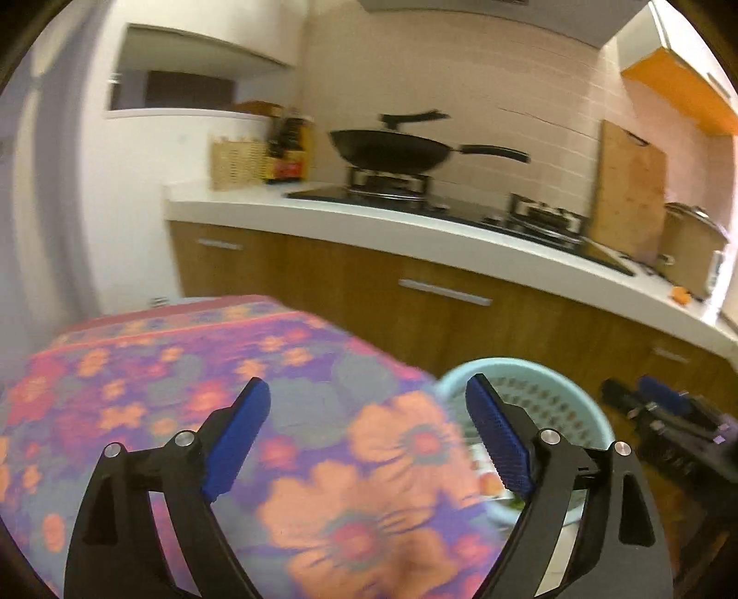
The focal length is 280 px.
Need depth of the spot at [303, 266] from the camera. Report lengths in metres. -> 0.505 m
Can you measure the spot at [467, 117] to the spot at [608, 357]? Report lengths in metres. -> 0.811 m
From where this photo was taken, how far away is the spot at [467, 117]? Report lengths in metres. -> 0.742 m
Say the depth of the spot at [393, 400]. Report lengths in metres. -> 0.236 m
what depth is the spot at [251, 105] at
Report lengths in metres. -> 0.751 m
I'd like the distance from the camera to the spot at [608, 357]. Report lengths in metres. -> 0.364 m
